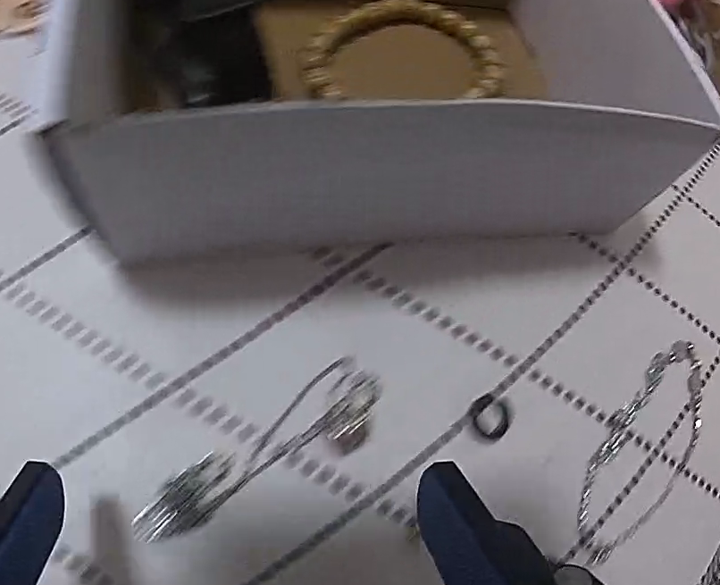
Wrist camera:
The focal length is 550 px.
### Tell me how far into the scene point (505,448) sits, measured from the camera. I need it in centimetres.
15.9 centimetres.

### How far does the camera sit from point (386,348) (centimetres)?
16.2 centimetres.

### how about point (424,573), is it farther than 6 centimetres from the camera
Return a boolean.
True

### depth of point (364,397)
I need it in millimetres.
155 millimetres.

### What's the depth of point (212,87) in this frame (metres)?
0.161 metres.

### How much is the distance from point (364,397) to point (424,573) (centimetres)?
5.4 centimetres.

